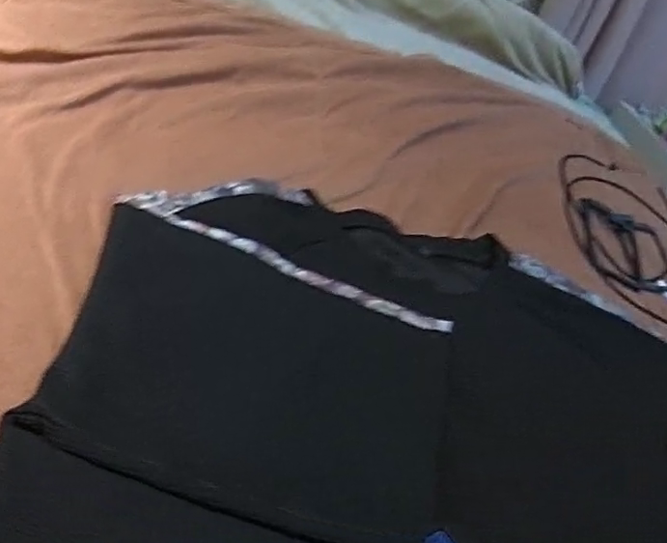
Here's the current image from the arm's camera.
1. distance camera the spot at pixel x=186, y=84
529 mm
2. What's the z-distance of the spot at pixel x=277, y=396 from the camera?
318 mm
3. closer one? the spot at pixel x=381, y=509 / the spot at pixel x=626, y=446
The spot at pixel x=381, y=509
